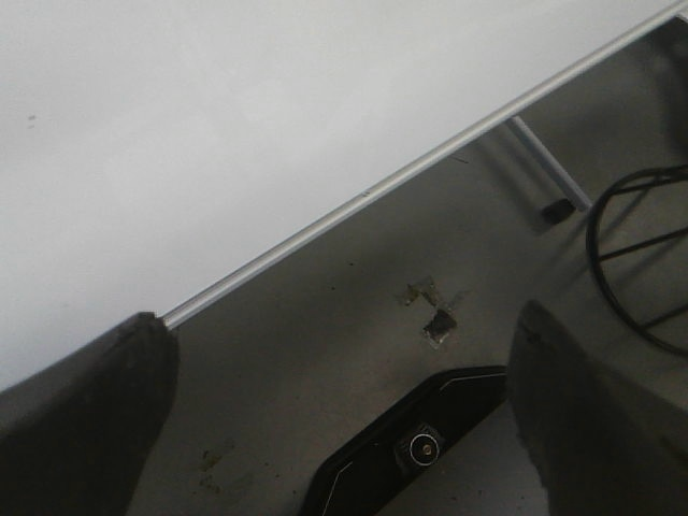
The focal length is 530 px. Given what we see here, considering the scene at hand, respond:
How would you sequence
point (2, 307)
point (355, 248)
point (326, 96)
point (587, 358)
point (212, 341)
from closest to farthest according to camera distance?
point (587, 358) < point (2, 307) < point (326, 96) < point (212, 341) < point (355, 248)

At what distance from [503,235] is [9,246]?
3.460ft

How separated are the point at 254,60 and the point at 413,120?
167 millimetres

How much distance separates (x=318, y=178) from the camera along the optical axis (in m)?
0.434

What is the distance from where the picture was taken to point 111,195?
13.36 inches

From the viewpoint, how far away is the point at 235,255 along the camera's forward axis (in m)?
0.427

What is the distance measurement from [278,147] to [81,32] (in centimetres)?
15.0

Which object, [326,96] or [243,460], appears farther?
[243,460]

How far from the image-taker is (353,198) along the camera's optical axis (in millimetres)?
472

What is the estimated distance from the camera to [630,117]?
1.355 meters

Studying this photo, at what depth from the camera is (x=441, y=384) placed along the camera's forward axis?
39.53 inches

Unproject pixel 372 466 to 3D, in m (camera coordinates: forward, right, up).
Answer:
(0.903, 0.047, -0.395)

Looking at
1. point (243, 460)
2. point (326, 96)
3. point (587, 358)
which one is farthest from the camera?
point (243, 460)

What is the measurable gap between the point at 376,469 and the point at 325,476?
11.0cm

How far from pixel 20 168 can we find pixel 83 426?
0.268 m

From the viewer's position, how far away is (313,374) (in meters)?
1.058

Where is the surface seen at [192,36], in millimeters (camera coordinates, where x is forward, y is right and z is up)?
(316, -90, 118)

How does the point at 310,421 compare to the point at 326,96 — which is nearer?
the point at 326,96

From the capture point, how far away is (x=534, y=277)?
1.186 metres

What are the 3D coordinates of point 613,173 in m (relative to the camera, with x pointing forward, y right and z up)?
(1.293, 0.654, 0.147)

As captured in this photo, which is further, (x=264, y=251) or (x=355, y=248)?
(x=355, y=248)

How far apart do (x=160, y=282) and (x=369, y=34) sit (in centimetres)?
24.0

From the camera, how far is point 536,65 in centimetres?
52.0
